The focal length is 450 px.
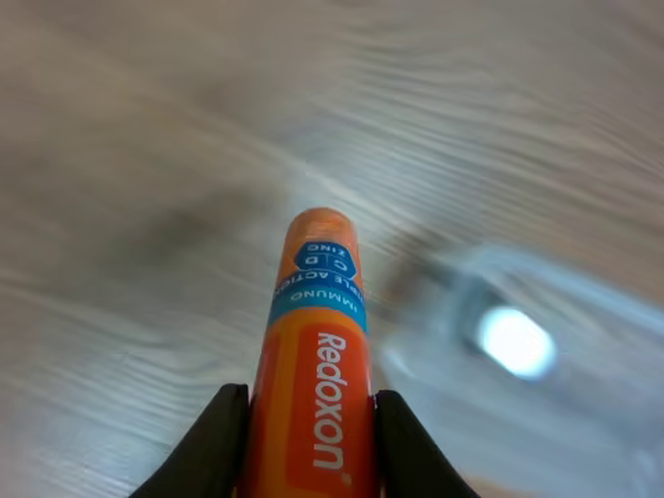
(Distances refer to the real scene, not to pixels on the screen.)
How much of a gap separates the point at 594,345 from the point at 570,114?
0.192m

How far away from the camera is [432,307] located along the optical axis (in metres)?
0.359

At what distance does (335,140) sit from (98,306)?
8.26 inches

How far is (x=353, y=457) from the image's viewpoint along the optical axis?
0.072 metres

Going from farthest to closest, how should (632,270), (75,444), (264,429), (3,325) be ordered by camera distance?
(632,270) > (75,444) > (3,325) > (264,429)

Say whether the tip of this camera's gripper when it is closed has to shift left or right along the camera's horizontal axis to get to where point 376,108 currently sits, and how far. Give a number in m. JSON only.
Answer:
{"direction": "right", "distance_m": 0.038}

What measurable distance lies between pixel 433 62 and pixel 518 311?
0.675 feet

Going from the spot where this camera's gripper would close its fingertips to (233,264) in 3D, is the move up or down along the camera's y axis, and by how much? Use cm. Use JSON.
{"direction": "up", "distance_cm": 2.2}

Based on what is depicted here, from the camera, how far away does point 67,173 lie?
30.0cm

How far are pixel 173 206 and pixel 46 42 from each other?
13.5 cm

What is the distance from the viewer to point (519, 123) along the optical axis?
35.0 cm

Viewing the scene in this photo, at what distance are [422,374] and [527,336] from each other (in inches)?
3.66

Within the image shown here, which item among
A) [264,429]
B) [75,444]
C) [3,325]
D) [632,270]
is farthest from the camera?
[632,270]

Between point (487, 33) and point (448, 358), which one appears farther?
point (448, 358)

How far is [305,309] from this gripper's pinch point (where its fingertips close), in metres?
0.021

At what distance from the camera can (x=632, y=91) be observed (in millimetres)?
362

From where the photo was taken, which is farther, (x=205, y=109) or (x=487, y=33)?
(x=487, y=33)

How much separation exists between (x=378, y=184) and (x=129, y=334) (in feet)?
0.704

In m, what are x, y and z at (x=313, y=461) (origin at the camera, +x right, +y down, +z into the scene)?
(-0.003, 0.033, 0.069)

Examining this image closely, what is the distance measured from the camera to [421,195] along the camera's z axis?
1.130ft

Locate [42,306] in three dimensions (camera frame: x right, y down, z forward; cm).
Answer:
(-20.8, 4.1, 30.9)

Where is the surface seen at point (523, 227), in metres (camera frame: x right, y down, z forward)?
(0.151, -0.017, 0.362)

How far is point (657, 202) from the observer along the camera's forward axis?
379mm

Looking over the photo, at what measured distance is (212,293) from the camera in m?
0.328

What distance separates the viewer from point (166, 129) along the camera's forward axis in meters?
0.307

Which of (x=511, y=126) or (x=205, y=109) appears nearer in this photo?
(x=205, y=109)

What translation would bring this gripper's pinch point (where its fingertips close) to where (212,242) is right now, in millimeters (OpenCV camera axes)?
(-81, -39, 228)
